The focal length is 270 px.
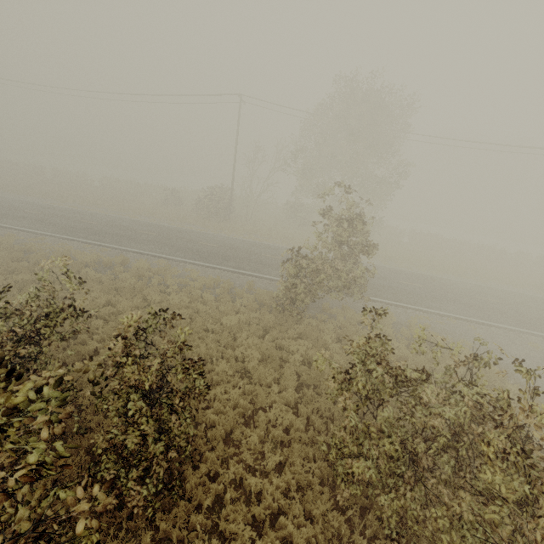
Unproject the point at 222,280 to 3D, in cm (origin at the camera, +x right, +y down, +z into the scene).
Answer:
(-287, 51, 1567)

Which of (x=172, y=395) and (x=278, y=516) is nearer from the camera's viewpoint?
(x=172, y=395)

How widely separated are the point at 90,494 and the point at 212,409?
3015 mm

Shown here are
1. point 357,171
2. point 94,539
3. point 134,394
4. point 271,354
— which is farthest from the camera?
point 357,171

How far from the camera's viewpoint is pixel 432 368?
11203 mm

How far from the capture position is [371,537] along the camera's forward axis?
570 cm

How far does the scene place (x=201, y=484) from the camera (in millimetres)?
6082

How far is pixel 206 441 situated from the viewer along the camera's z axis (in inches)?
279

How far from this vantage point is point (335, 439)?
558cm

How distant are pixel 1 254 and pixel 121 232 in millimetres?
6947

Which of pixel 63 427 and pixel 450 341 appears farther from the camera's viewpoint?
pixel 450 341

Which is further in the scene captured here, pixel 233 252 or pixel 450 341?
pixel 233 252

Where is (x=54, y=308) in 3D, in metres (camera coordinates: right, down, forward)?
(-4.51, 0.77, 5.64)

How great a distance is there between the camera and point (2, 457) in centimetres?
362

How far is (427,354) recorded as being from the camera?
12.0 meters

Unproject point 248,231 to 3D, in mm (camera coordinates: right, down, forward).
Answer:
(-2312, -3994, 26906)

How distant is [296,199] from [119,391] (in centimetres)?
2883

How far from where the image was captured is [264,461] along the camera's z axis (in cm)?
633

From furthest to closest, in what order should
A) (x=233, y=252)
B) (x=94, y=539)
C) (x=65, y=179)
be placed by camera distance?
(x=65, y=179) → (x=233, y=252) → (x=94, y=539)

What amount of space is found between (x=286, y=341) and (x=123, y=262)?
10655 mm
